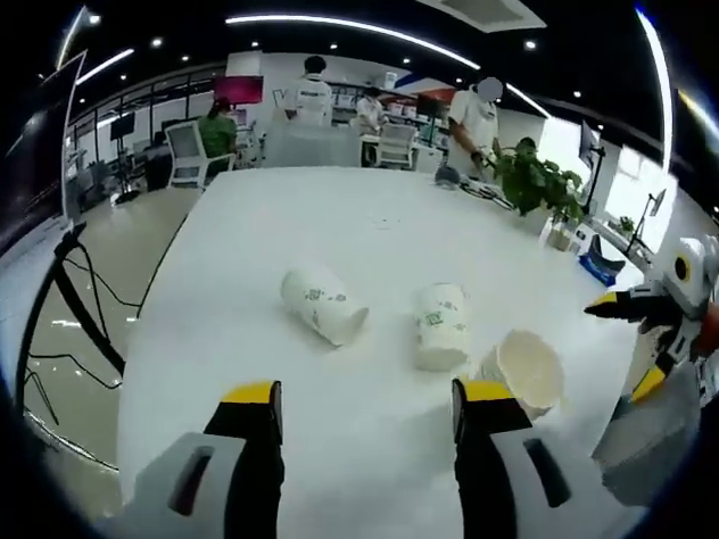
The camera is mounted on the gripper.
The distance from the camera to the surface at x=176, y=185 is 142.1 cm.
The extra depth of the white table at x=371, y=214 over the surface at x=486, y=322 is 26.3 cm.
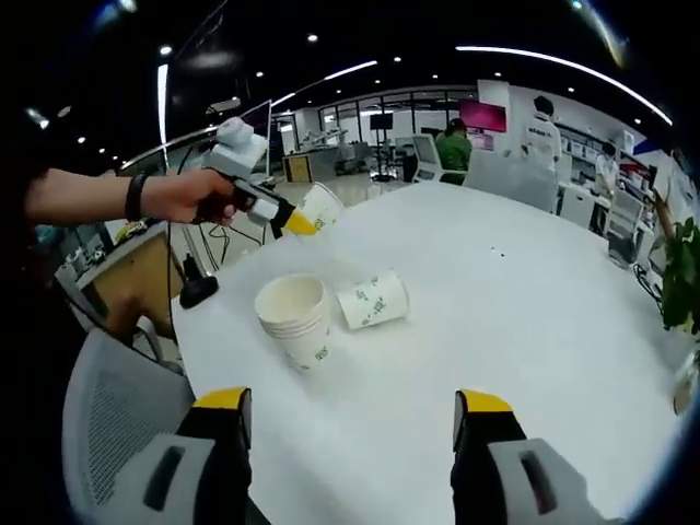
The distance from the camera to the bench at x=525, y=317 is 28.7 cm.
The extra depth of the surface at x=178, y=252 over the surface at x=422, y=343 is 184.3 cm.
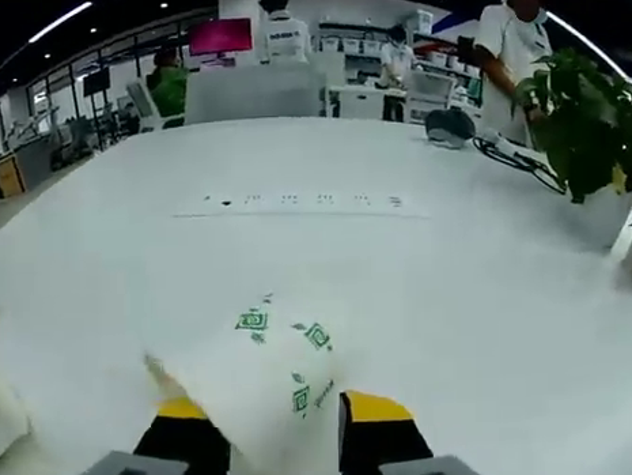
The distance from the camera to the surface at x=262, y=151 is 51.2 cm.
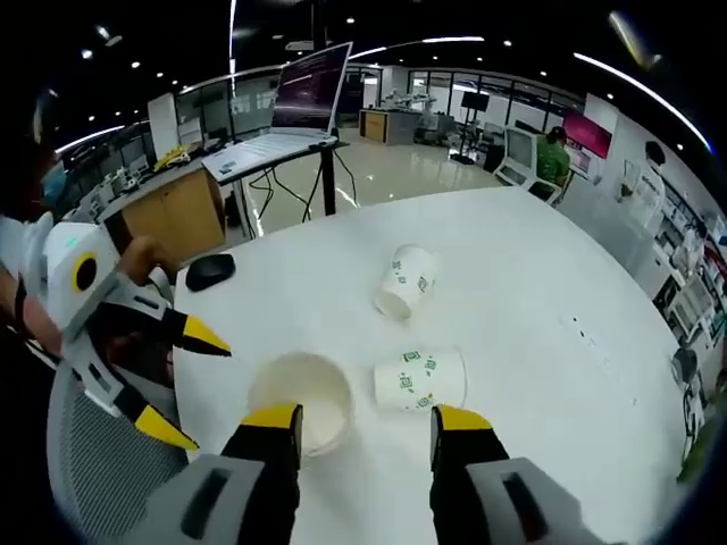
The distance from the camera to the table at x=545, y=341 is 28.6 cm.
